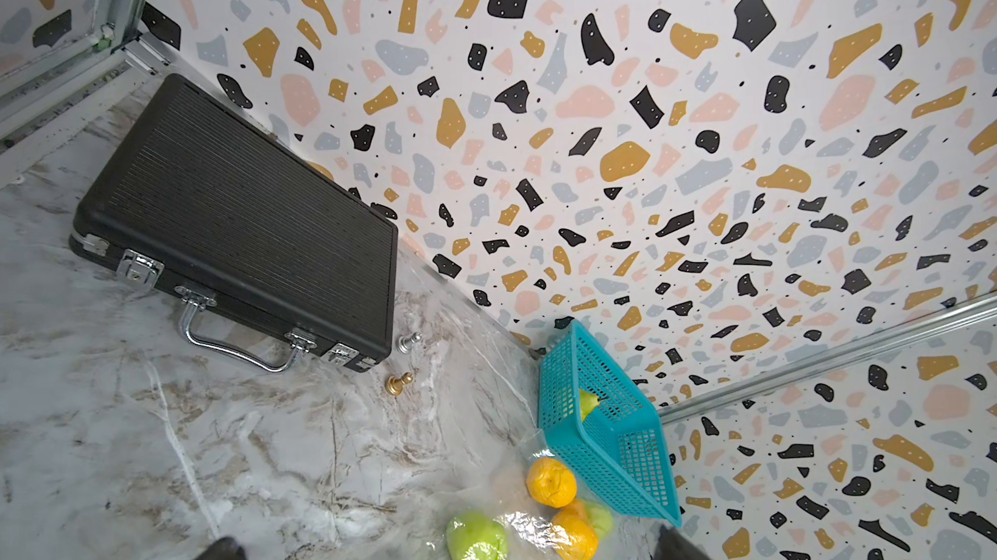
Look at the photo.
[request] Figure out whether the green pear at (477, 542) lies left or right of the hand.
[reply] right
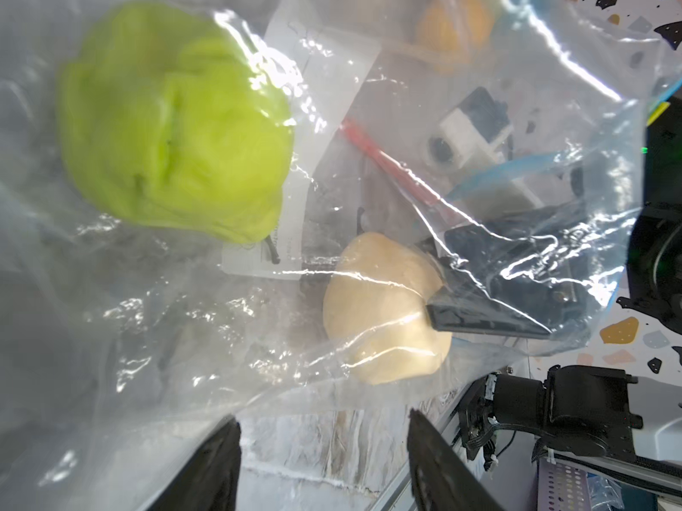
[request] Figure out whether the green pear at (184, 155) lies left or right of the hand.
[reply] left
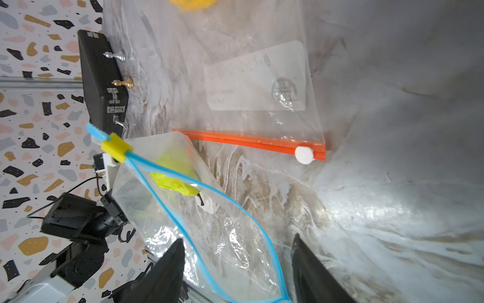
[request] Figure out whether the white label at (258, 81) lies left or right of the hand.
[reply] right
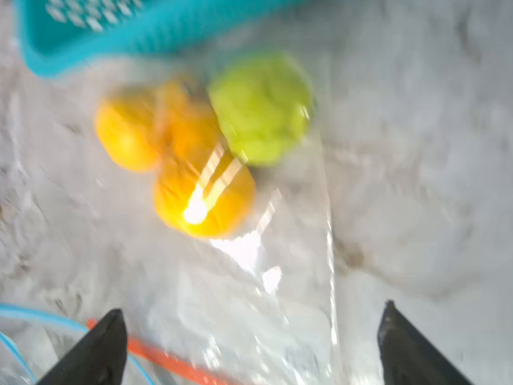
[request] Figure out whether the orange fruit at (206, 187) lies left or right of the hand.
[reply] left
